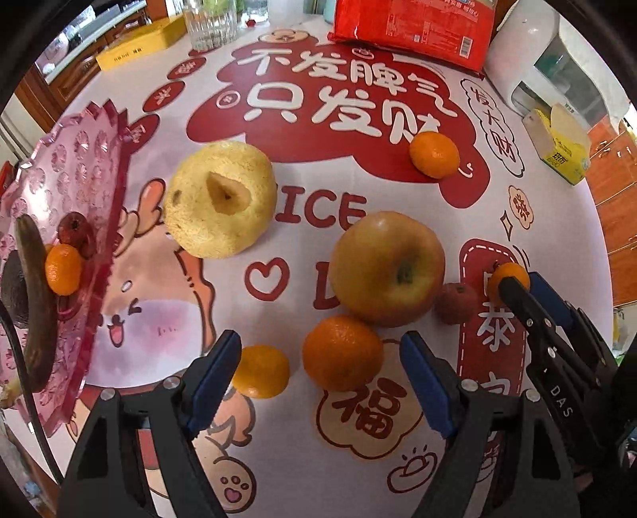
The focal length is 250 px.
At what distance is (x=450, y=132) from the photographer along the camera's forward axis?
0.217 meters

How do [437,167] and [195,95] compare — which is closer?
[437,167]

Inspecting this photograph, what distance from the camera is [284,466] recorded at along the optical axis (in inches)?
5.10

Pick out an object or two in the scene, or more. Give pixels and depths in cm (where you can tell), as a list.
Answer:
- yellow pear (221, 199): 11.9 cm
- small red fruit (456, 303): 14.4 cm
- red-yellow apple (388, 266): 11.2 cm
- pink plate (80, 167)
- small tangerine (260, 371): 12.2 cm

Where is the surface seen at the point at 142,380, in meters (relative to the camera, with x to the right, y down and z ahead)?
(-0.127, 0.080, 0.132)

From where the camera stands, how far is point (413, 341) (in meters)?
0.101

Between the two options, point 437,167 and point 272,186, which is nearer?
point 272,186

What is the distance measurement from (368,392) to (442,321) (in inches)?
2.85

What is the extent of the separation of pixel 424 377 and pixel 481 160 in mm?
256

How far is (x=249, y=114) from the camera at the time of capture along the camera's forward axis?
191mm

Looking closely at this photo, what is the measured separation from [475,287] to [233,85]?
316 millimetres

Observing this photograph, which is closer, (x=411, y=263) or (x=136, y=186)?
(x=411, y=263)

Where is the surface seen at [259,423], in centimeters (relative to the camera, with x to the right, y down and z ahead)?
(-3.8, 10.2, 13.6)

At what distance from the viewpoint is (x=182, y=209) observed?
0.350 ft

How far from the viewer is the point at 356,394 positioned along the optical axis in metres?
0.147

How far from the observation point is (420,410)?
5.83 inches

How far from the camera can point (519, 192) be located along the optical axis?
0.695 feet

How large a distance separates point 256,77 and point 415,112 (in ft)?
0.602
